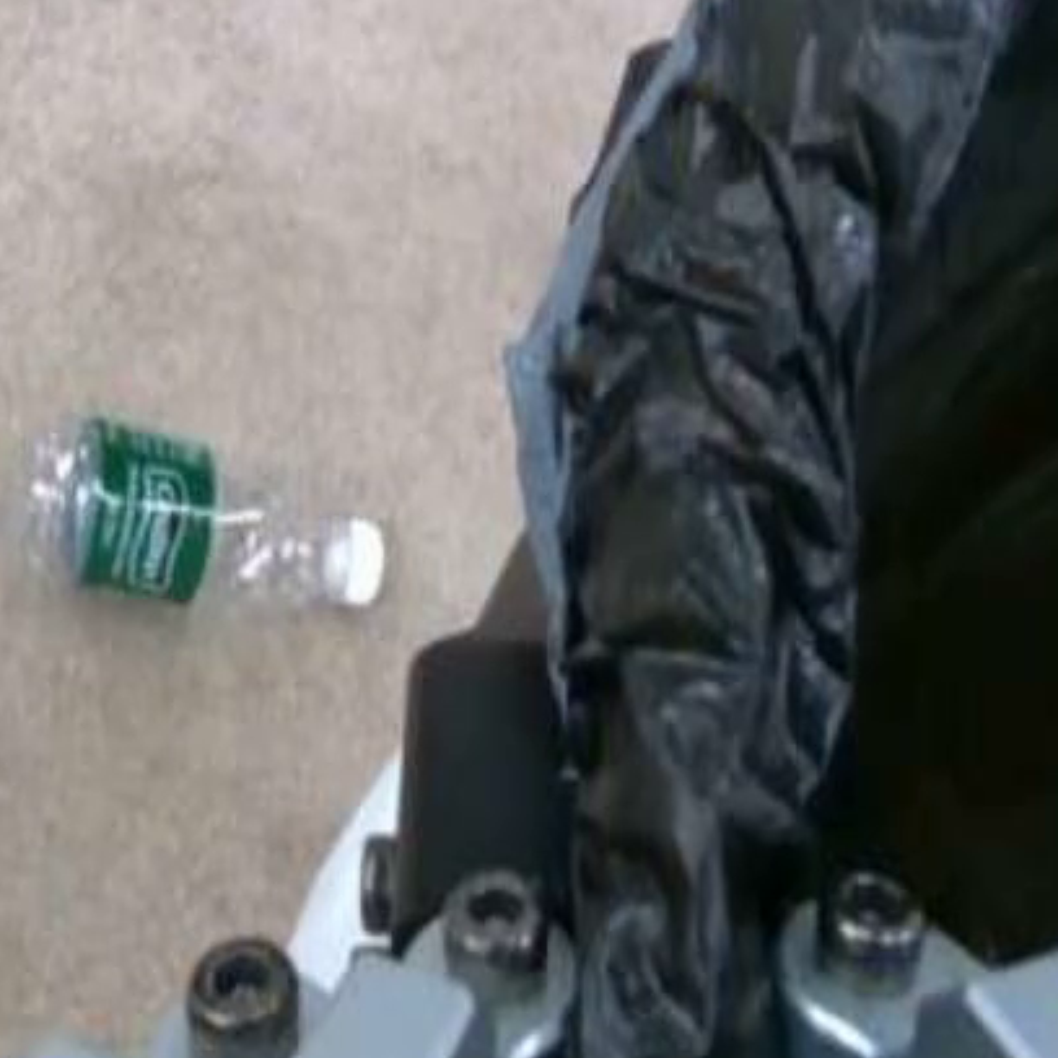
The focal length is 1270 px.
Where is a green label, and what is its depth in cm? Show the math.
Pixel: (151, 525)
Edge pixels: (93, 508), (215, 517)
Size in pixels = √((215 - 93)² + (517 - 508)²) = 122 px
Real size ≈ 5.2 cm
Depth = focal length × real size / size in pixels = 1270 × 5.2 / 122 = 54.1 cm
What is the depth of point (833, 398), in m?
0.108
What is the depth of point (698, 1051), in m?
0.092
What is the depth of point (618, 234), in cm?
11.4
